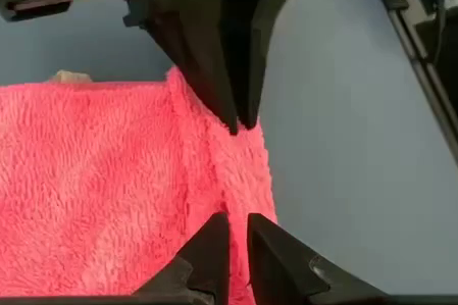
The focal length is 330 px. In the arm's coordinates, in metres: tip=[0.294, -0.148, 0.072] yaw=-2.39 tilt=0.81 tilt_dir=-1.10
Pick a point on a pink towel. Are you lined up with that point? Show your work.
Pink towel: at (85, 172)
Spot straight below the gripper: (188, 262)
Error right in the image ≈ -0.057 m
Error up in the image ≈ 0.042 m
Image right, in the arm's axes = (cos(yaw), sin(yaw)) = (cos(-2.39), sin(-2.39)) = (-0.731, -0.683)
Image up, in the arm's axes = (-sin(yaw), cos(yaw)) = (0.683, -0.731)
Move = error right × image right + error up × image up = -0.057 × (-0.731, -0.683) + 0.042 × (0.683, -0.731) = (0.070, 0.008) m
Goal = tip + move = (0.294, -0.148) + (0.070, 0.008) = (0.364, -0.140) m
Distance to move = √(0.070² + 0.008²) = 0.070 m
Lined up (within 0.02 m)? 0.070 ≥ 0.02, so no
